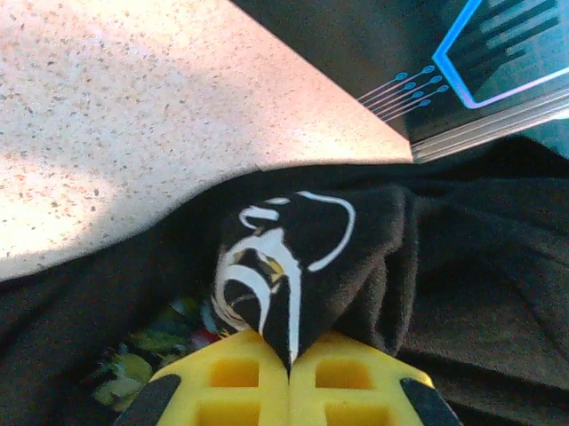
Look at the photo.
From where the picture was taken, the spot at pixel (186, 298) is about 23.2 cm away.
The estimated distance from the spot at pixel (152, 68) to the spot at pixel (201, 169) is 9.4 cm.
Looking through the camera, the spot at pixel (152, 68) is about 29.1 cm away.
